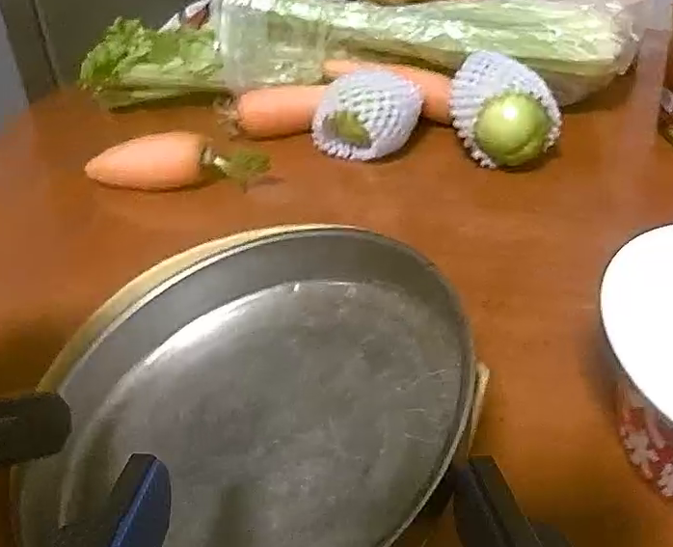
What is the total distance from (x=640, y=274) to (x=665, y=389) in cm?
5.1

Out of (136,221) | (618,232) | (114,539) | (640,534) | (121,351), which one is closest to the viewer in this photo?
(114,539)

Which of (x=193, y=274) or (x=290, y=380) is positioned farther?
(x=193, y=274)

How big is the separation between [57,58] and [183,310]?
0.842 meters

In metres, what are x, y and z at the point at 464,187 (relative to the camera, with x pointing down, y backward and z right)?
(-0.048, -0.321, 0.070)

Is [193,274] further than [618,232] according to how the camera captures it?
No

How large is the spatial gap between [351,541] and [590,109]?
0.377 meters

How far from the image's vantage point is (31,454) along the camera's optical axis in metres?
0.144

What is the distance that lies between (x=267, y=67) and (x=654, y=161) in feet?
0.871

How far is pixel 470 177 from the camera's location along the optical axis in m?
0.331

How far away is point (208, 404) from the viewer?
0.179m

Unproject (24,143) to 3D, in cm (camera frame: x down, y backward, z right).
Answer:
(-11.0, -43.2, -25.4)

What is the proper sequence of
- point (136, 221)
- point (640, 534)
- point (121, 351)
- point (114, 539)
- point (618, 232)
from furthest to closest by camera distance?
1. point (136, 221)
2. point (618, 232)
3. point (121, 351)
4. point (640, 534)
5. point (114, 539)

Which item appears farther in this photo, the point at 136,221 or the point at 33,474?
the point at 136,221

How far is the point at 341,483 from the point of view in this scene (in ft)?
0.465

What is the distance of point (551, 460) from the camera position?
0.185 meters

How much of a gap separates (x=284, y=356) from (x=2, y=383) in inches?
5.50

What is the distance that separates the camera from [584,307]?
24.2 cm

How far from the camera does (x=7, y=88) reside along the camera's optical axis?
2.556ft

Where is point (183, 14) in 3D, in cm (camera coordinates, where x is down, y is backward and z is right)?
(-23.8, -49.6, -13.7)

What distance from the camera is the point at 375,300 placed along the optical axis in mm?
182

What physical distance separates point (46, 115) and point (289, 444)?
44.7 cm

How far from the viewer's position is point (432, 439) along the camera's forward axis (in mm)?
138
